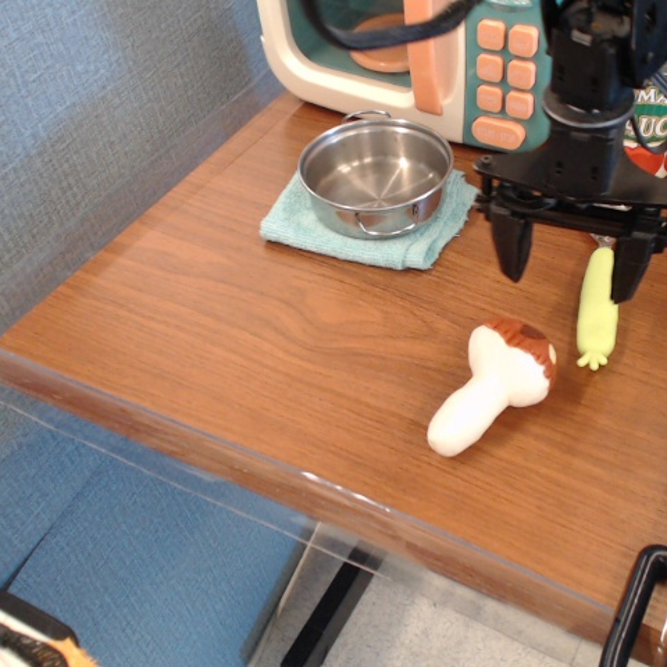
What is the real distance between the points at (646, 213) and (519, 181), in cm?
6.1
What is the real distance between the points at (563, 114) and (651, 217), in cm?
7.1
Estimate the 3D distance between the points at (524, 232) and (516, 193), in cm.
2.9
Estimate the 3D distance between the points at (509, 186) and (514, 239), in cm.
2.6
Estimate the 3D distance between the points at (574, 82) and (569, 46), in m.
0.016
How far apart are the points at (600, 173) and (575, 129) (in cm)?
3.1
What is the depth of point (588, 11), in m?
0.340
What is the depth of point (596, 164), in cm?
37.2
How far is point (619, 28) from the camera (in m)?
0.331
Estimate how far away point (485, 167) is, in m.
0.403
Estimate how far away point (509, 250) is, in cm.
42.5
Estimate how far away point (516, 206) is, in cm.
41.1
